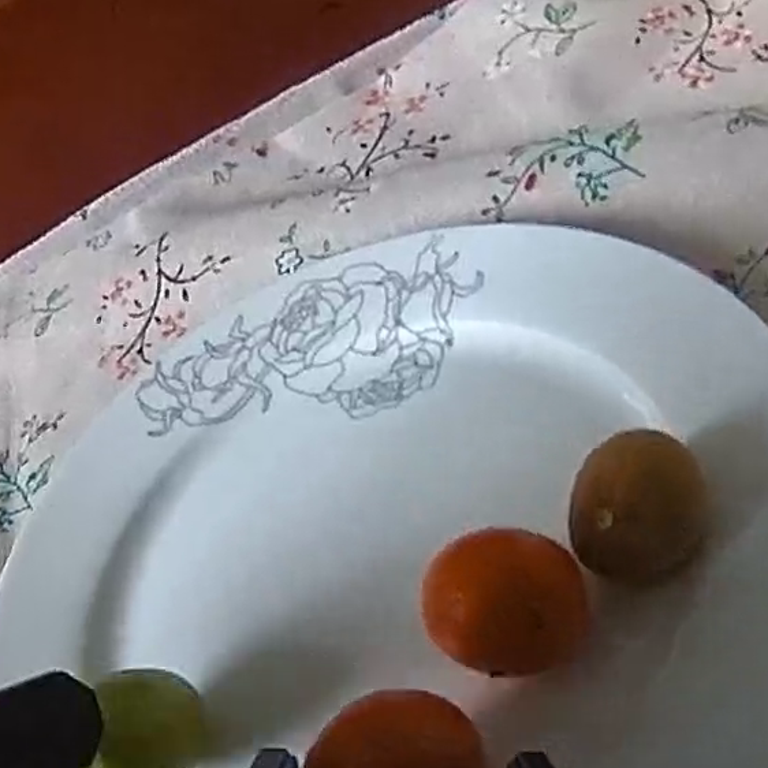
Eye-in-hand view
### Compared with 4 centimeters, is the brown fruit seen at <637, 521> narrower? (Y/N)
Y

### what move in the camera's directions, left/right, up/down and forward/back, gets the small orange fruit seen at <500, 595> to where the brown fruit seen at <637, 521> is? (in cm)
2.5 centimeters to the right / 1.3 centimeters up / 0.0 centimeters forward

### Judging by the photo, is the green fruit seen at <151, 712> more to the left or more to the right than the small orange fruit seen at <500, 595>?
left

### Moving the white plate seen at <250, 514> toward the small orange fruit seen at <500, 595>: is that a move to the left or to the right in this view?
right

